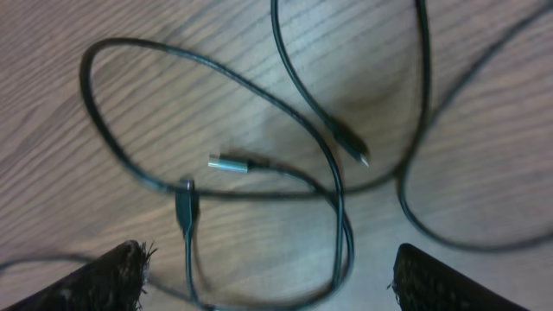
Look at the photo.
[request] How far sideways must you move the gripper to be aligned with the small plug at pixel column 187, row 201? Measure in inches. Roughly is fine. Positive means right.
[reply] -3
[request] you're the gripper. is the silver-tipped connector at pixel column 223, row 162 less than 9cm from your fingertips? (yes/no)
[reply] no
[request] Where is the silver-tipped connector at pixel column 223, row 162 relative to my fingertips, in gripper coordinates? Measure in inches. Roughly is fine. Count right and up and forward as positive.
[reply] -2, -1, 5
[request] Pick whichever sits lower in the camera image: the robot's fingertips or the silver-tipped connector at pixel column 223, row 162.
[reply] the robot's fingertips
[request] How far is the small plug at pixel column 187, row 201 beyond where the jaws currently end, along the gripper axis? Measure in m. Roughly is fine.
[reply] 0.12
